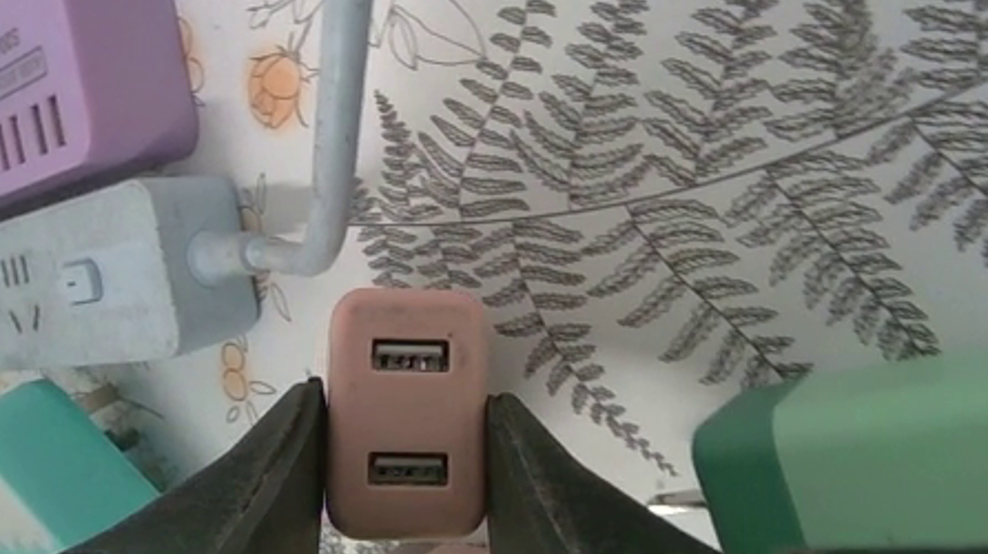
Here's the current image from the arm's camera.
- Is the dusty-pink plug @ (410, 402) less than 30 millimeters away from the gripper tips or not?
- Yes
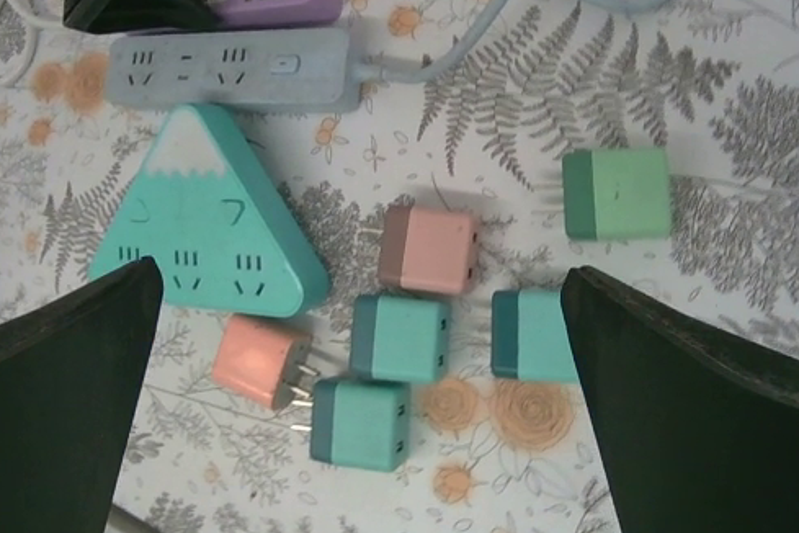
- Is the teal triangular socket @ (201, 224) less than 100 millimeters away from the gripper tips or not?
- No
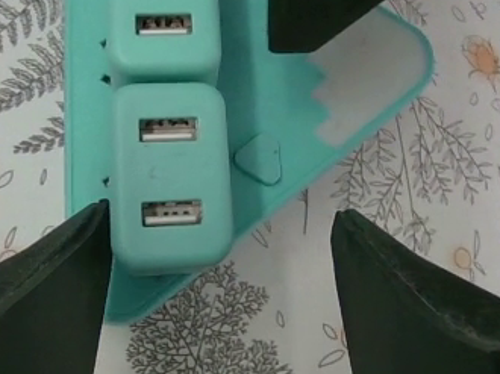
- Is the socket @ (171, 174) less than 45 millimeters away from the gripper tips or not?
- Yes
